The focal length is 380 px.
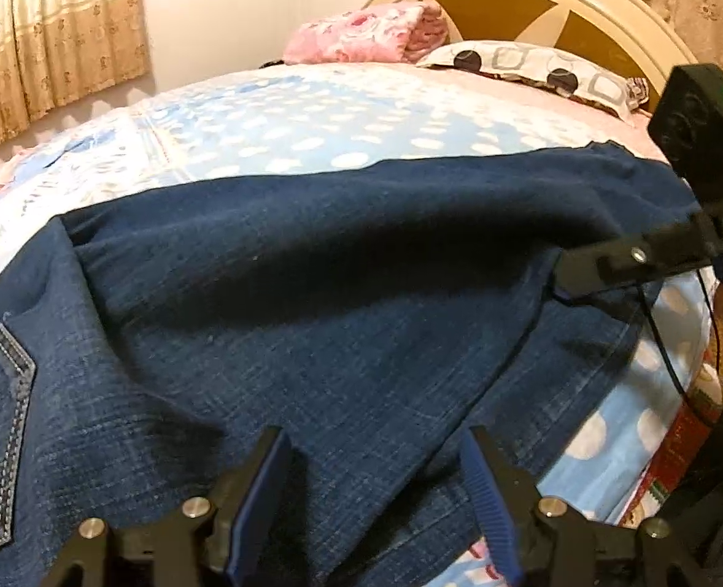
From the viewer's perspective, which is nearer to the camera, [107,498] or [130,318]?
[107,498]

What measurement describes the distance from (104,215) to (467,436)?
0.605 ft

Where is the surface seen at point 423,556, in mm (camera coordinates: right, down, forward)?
(20, 87, 102)

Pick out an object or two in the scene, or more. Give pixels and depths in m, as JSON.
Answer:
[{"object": "jeans", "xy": [324, 311], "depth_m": 0.151}]

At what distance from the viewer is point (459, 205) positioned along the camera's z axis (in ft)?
0.54

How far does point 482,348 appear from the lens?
0.16 metres

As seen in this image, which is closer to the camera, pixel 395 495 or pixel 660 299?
pixel 395 495

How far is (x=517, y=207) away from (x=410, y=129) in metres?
0.25

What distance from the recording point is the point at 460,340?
0.16m

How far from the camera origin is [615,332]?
0.585 ft

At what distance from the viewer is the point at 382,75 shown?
2.575ft

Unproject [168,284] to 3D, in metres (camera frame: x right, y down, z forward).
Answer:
(-0.072, -0.005, 0.127)

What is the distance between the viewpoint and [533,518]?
66 mm

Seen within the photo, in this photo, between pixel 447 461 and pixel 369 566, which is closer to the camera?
pixel 369 566

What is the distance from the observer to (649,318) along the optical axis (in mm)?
200

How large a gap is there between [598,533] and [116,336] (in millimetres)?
163

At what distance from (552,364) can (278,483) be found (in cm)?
13.3

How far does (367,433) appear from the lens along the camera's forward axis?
0.12m
